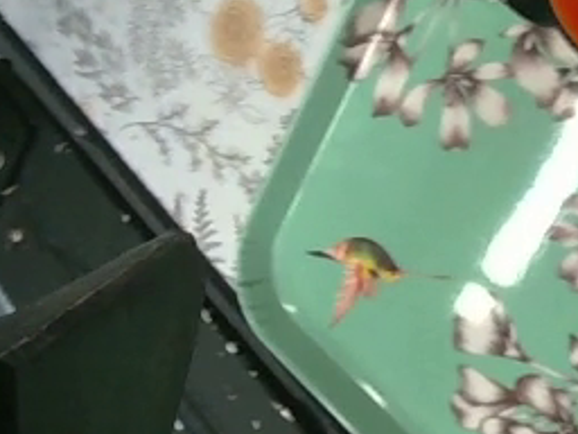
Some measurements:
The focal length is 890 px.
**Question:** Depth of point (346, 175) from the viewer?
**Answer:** 44.3 centimeters

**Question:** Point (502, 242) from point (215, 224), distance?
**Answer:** 18.6 centimeters

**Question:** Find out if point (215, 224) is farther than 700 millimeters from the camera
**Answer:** no

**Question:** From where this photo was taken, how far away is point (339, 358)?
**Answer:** 45.1 centimeters

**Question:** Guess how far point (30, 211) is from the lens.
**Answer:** 62.7 centimeters

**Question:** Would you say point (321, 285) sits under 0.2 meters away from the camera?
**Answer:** no

